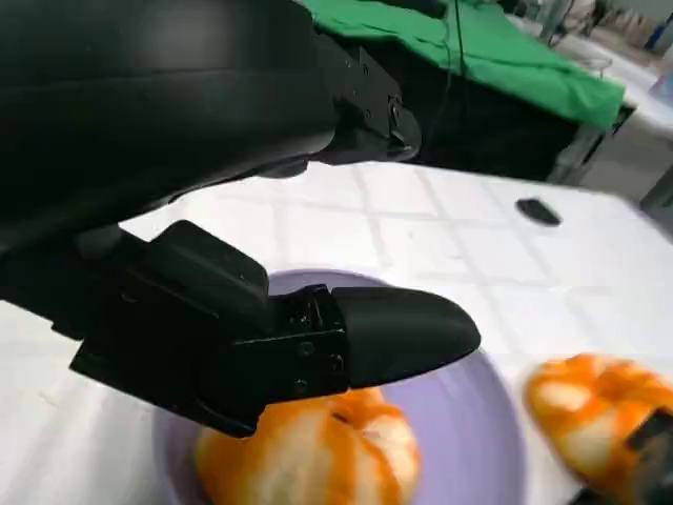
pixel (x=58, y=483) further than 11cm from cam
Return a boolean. True
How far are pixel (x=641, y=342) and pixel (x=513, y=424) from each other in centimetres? approx 21.1cm
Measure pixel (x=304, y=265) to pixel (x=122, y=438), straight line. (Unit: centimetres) Close to 17.6cm.
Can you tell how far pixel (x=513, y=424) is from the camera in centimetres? Looks like 24.0cm.
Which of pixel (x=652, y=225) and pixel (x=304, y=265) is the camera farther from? I think pixel (x=652, y=225).
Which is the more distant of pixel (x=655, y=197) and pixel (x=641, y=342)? It would be pixel (x=655, y=197).
